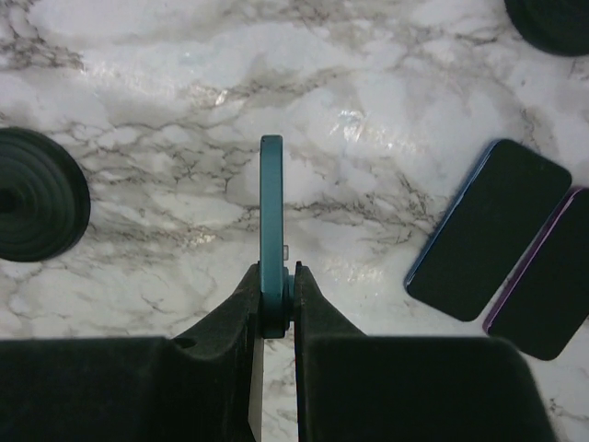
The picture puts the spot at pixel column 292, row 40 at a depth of 10.6 inches.
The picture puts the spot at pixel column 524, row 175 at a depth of 10.9 inches.
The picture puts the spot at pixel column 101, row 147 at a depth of 11.5 inches.
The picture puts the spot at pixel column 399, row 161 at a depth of 11.3 inches.
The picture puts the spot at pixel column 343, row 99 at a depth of 10.9 inches.
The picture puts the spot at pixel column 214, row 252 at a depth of 12.2 inches.
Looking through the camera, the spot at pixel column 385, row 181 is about 11.5 inches away.
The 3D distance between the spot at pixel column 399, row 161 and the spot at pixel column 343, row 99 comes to 2.6 inches.
